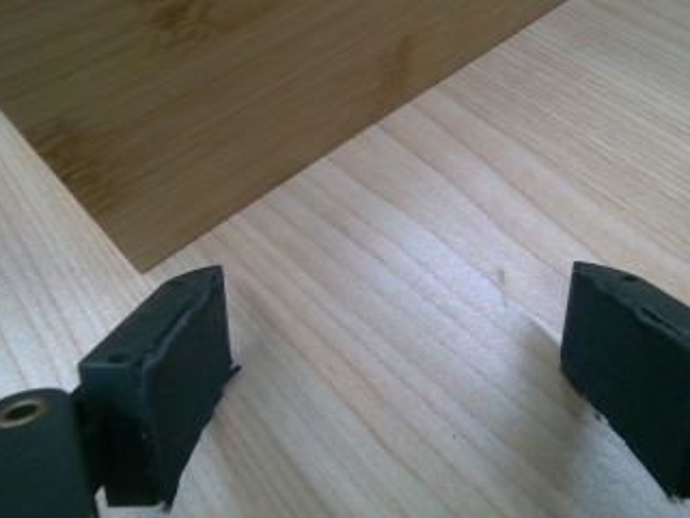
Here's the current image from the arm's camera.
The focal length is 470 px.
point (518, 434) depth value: 9.3 cm.
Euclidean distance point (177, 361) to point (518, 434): 6.8 cm.
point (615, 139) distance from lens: 13.3 cm.
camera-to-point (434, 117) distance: 13.8 cm.
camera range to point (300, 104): 11.2 cm.
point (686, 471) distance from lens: 6.2 cm.
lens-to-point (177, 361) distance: 6.7 cm.
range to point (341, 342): 10.4 cm.
